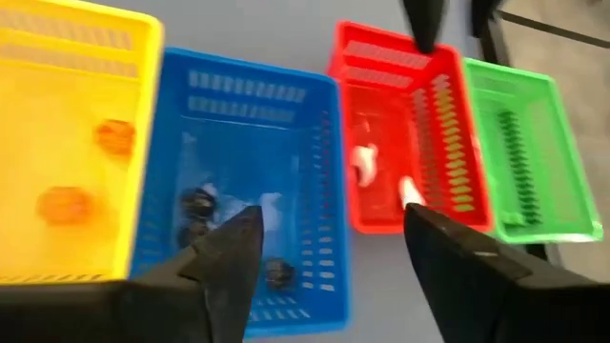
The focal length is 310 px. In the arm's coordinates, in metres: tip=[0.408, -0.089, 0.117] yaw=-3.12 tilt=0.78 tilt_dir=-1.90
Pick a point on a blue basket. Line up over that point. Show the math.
Blue basket: pixel (250, 191)
Spot straight below the gripper: (263, 255)
Offset right in the image ≈ -0.013 m
Offset up in the image ≈ 0.044 m
Image right, in the arm's axes = (cos(yaw), sin(yaw)) = (cos(-3.12), sin(-3.12)) = (-1.000, -0.022)
Image up, in the arm's axes = (-sin(yaw), cos(yaw)) = (0.022, -1.000)
Move = offset right × image right + offset up × image up = -0.013 × (-1.000, -0.022) + 0.044 × (0.022, -1.000) = (0.014, -0.044) m
Goal = tip + move = (0.408, -0.089) + (0.014, -0.044) = (0.422, -0.133) m
Distance to move = √(0.014² + (-0.044)²) = 0.046 m
Lined up already (within 0.02 m)? 0.046 ≥ 0.02, so no
